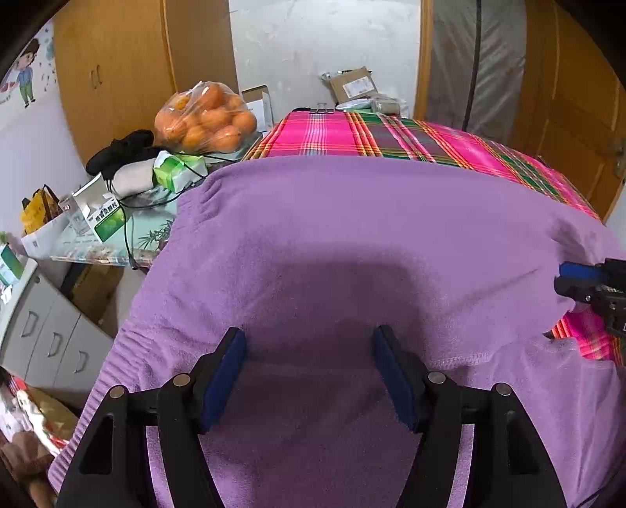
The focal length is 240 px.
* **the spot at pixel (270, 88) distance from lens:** 102.4 cm
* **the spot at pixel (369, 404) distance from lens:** 9.8 cm
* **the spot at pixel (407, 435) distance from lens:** 8.7 cm
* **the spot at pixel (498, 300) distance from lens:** 12.4 cm
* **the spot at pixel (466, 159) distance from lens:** 28.3 cm
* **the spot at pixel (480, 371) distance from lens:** 9.7 cm
